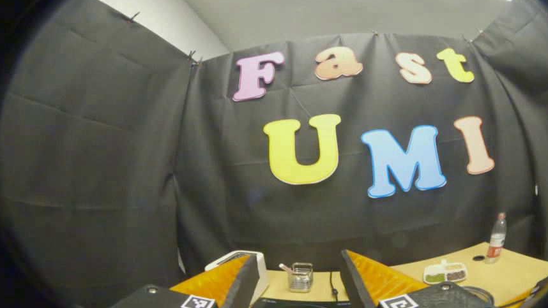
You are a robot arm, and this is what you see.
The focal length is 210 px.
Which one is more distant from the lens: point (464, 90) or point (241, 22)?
Point (241, 22)
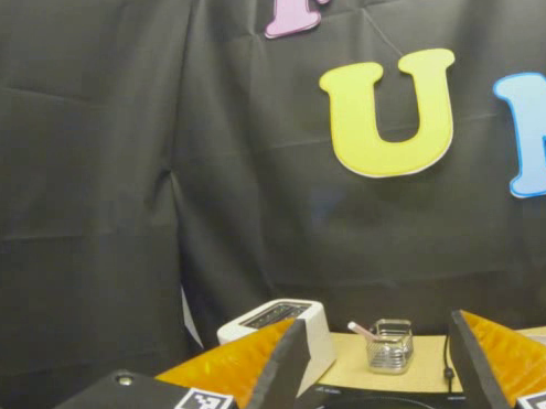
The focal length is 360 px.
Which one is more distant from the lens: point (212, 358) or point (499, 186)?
Point (499, 186)
